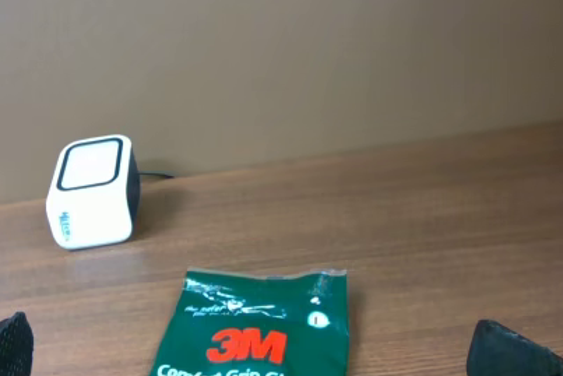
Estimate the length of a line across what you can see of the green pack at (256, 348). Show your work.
Physical size ≈ 13.4 cm
Opposite edges: (159, 348), (347, 348)
Size in pixels = 347 − 159 = 188 px
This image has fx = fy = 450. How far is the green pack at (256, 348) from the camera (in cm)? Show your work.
Depth = focal length × physical size / size in pixels = 450 × 13.4 / 188 = 32.1 cm
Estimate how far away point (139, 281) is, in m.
0.43
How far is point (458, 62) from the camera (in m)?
0.58
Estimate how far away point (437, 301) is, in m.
0.35
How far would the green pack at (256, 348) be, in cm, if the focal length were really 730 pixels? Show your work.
Depth = focal length × physical size / size in pixels = 730 × 13.4 / 188 = 52.0 cm
